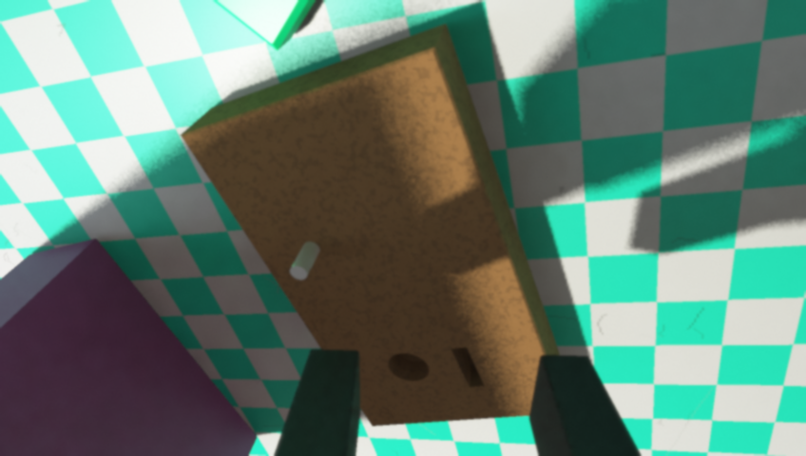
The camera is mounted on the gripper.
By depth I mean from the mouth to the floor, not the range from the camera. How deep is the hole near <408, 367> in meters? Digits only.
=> 0.007
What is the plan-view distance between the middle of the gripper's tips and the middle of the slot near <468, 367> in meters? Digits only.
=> 0.032
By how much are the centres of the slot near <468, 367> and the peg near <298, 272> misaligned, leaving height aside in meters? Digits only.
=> 0.056
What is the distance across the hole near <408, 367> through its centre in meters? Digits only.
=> 0.012
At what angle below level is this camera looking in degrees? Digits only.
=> 52
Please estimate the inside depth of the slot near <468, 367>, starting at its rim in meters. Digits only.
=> 0.008
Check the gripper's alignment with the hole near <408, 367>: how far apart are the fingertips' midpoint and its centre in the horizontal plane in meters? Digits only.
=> 0.039
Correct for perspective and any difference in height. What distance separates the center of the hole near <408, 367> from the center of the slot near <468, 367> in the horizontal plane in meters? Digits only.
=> 0.018
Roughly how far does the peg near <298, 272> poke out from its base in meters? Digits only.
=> 0.010
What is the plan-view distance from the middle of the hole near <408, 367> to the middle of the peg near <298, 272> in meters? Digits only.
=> 0.048
